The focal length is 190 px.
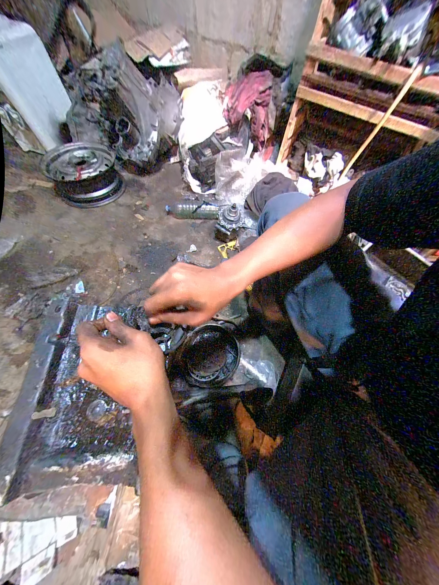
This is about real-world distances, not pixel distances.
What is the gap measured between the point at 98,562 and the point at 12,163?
71.19 inches

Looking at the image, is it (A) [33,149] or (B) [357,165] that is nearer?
(B) [357,165]

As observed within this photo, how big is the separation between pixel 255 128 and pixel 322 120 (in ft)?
1.042

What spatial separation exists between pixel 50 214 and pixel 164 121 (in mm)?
743

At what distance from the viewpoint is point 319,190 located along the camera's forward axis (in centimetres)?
100.1

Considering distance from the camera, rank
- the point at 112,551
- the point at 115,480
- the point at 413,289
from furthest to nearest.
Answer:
the point at 112,551 → the point at 413,289 → the point at 115,480

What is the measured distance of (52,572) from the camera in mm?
414

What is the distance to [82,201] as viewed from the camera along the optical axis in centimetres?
98.5

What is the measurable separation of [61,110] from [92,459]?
1585 millimetres

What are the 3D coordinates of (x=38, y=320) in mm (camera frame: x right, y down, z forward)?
(-682, 106, 696)

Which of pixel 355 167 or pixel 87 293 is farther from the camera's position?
pixel 355 167

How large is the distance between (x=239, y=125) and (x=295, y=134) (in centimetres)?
31.2

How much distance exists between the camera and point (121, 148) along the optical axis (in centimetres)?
94.7

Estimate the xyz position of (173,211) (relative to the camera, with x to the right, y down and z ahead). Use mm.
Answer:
(-239, -422, 961)

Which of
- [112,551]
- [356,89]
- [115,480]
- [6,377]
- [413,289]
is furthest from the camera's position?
[356,89]

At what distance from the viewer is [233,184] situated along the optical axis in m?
0.985

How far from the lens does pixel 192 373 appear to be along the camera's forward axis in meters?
0.584

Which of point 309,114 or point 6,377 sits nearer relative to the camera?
point 6,377

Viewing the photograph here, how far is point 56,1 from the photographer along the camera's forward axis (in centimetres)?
85.2

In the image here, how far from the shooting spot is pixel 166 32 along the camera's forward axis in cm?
101.2

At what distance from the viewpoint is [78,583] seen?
16.18 inches

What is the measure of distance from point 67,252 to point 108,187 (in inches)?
16.19

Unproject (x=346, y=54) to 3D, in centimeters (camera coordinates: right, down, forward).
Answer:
(47.7, -89.2, 69.4)
